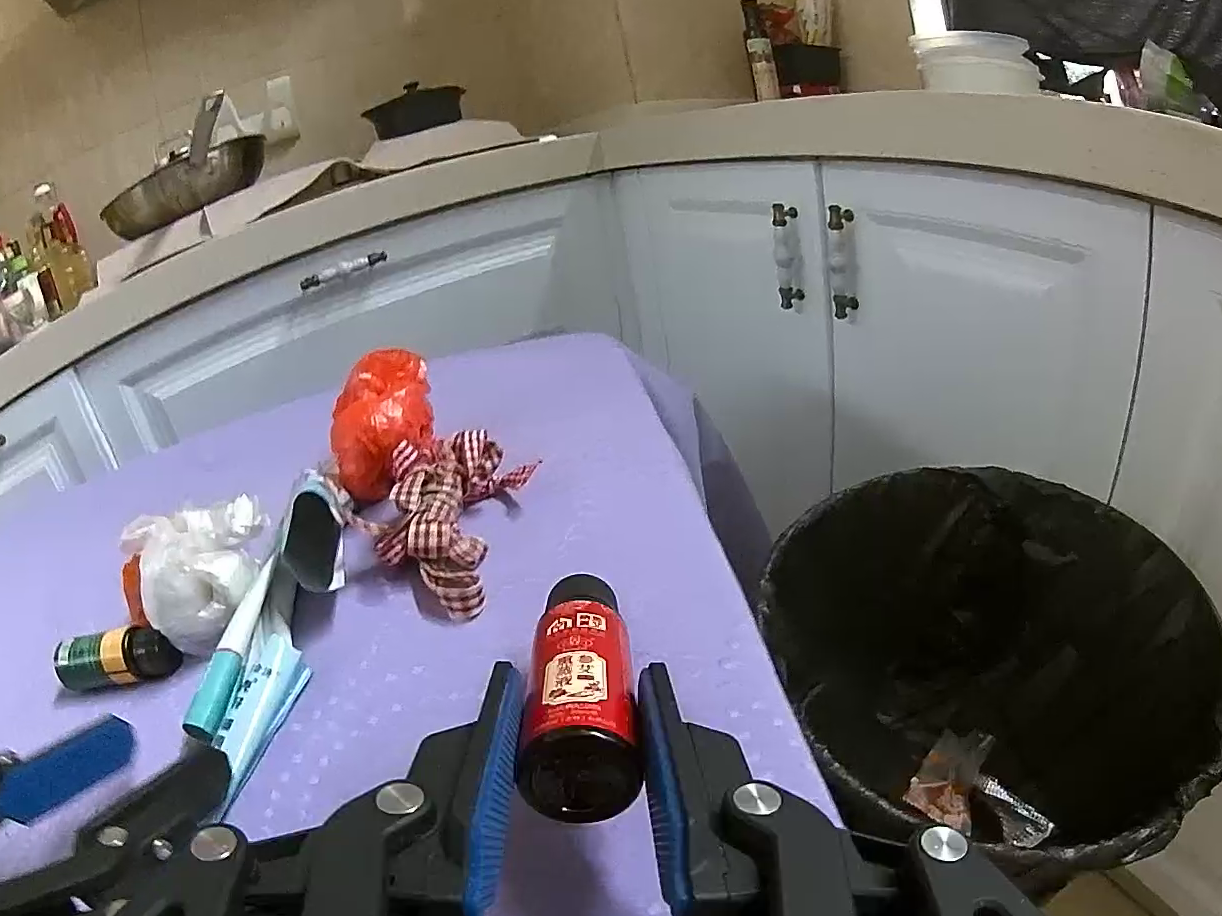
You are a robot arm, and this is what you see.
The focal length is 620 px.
Question: To end up at the red bottle, should the round trash bin @ (972, 604) be nudged left or right?
Answer: left

Question: Is a gripper opening of 2 inches too small to fit around the red bottle? Answer yes or no.
Answer: No

Question: Using the red bottle as the baseline, is the round trash bin @ (972, 604) closer to the camera or farther from it?
Answer: farther

